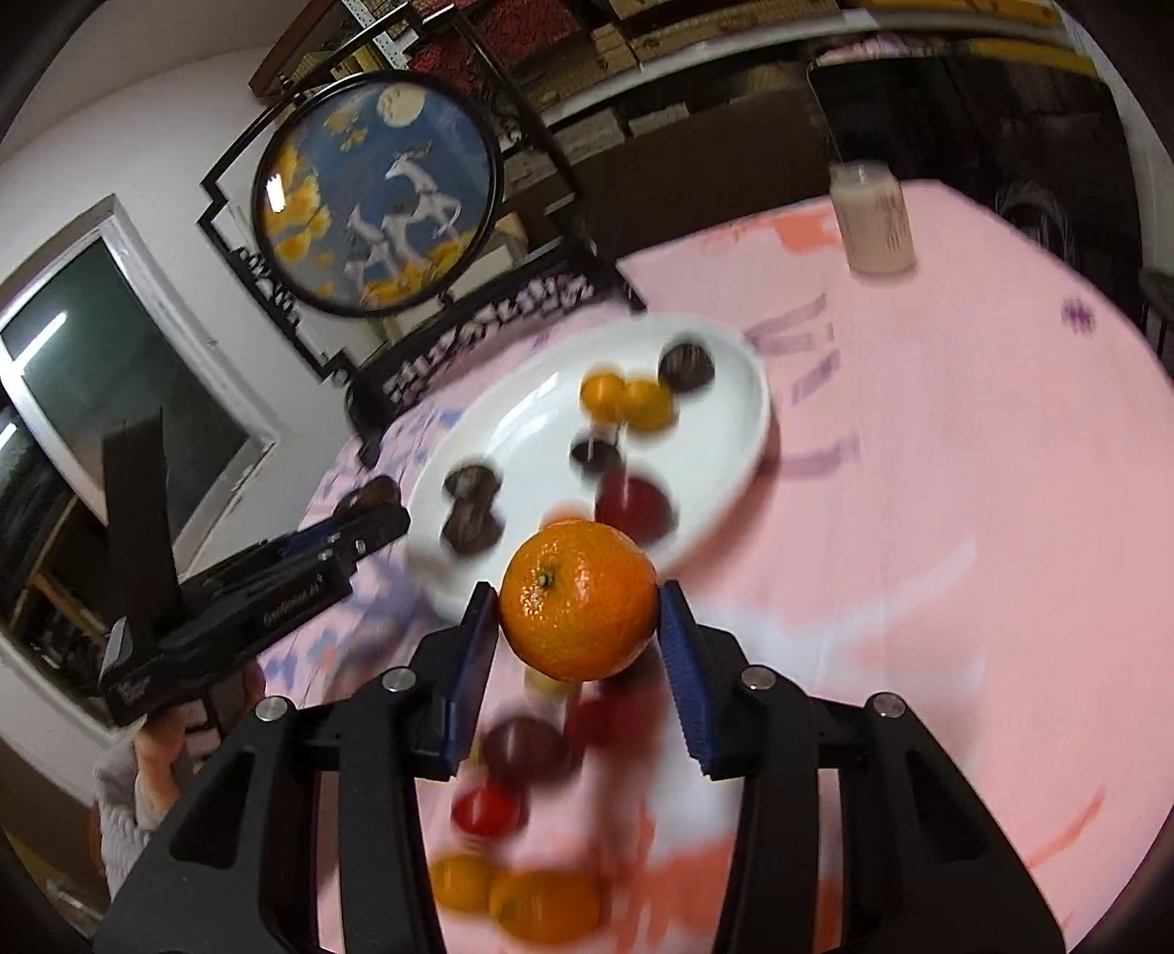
**Question:** Need the closer of the orange at pixel column 580, row 601 and the black carved stand at pixel column 564, row 273 to the camera.
a: the orange
b: the black carved stand
**Answer:** a

**Question:** How wide do my fingers need to spread to hold the orange at pixel column 580, row 601?
a: 0.9 cm
b: 9.2 cm
c: 4.2 cm
d: 1.9 cm
**Answer:** c

**Question:** Tell me the distance from the viewpoint to the white plate at pixel column 523, row 425.
a: 12.2 cm
b: 25.4 cm
c: 17.6 cm
d: 36.8 cm
**Answer:** d

